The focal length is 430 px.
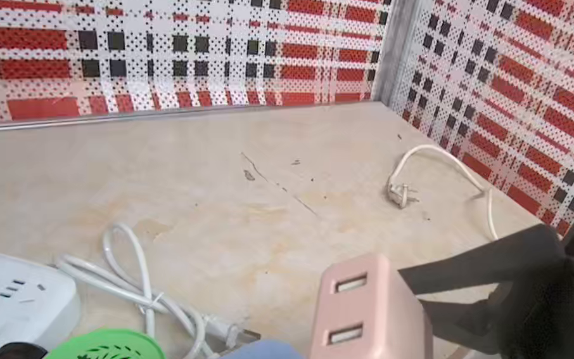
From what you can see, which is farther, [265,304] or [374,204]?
[374,204]

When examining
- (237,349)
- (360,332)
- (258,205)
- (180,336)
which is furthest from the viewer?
(258,205)

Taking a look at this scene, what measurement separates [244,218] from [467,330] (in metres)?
0.369

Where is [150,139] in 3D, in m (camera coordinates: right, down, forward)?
(-0.155, -0.039, 0.618)

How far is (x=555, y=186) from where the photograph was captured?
2.135 feet

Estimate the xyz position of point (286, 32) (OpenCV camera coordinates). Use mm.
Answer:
(10, -220, 780)

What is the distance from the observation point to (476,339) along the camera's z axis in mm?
167

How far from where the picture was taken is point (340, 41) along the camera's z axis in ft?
2.753

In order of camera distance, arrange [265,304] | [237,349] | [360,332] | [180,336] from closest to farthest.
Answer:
[360,332] < [237,349] < [180,336] < [265,304]

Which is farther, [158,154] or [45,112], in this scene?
[45,112]

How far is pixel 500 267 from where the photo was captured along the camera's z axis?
0.464 feet

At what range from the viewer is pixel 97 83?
2.245ft

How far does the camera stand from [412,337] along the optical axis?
128 millimetres

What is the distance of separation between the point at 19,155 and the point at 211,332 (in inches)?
12.01

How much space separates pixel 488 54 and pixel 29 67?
25.48 inches

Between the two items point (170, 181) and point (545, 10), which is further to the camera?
point (545, 10)

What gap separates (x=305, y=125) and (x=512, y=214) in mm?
357

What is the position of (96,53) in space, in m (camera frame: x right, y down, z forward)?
(-0.221, -0.139, 0.666)

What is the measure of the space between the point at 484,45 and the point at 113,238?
63.2 cm

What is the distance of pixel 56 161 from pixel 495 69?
0.639m

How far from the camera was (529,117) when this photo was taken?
677mm

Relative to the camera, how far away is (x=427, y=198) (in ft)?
2.010

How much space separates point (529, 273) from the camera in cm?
14.0
